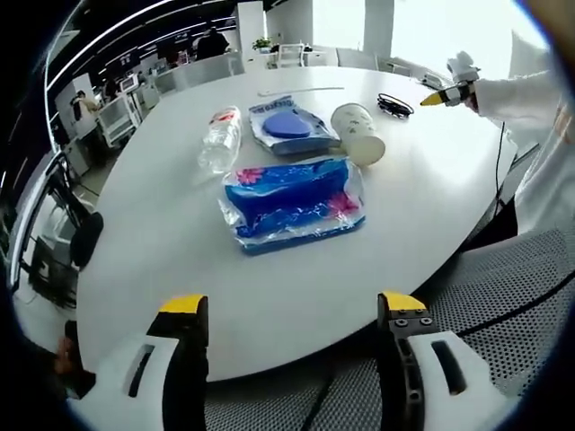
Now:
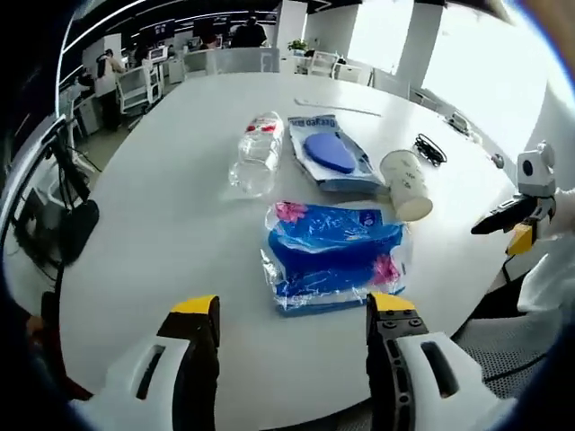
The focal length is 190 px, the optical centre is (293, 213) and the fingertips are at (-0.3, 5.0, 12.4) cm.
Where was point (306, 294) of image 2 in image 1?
[266, 233]
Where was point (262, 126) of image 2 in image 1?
[220, 117]
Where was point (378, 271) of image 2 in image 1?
[335, 207]
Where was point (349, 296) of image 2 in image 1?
[306, 231]
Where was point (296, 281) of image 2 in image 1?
[256, 224]
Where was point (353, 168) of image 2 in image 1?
[308, 133]
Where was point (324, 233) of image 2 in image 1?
[275, 181]
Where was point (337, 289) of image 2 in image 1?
[293, 225]
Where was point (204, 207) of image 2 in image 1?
[181, 192]
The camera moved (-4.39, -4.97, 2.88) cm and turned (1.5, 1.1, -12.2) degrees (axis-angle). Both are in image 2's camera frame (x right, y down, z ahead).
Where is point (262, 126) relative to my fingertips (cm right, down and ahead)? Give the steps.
Same point in image 1: (220, 117)
Lens distortion: too large to triangulate
Estimated depth ≈ 22.1 cm
Right of the camera ≈ -3.9 cm
Down from the camera ≈ -11.1 cm
From the fingertips = (right, down, depth) - fingertips = (-3.9, -11.1, 22.1) - (-0.3, 5.0, 12.4) = (-3.6, -16.1, 9.7) cm
Between the fingers? no
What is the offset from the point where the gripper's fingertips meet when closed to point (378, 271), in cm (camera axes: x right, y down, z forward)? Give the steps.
Same point in image 1: (335, 207)
Lens distortion: too large to triangulate
Estimated depth ≈ 16.5 cm
Right of the camera ≈ 8.3 cm
Down from the camera ≈ 5.7 cm
From the fingertips = (right, down, depth) - fingertips = (8.3, 5.7, 16.5) - (-0.3, 5.0, 12.4) = (8.6, 0.7, 4.1) cm
Between the fingers? no
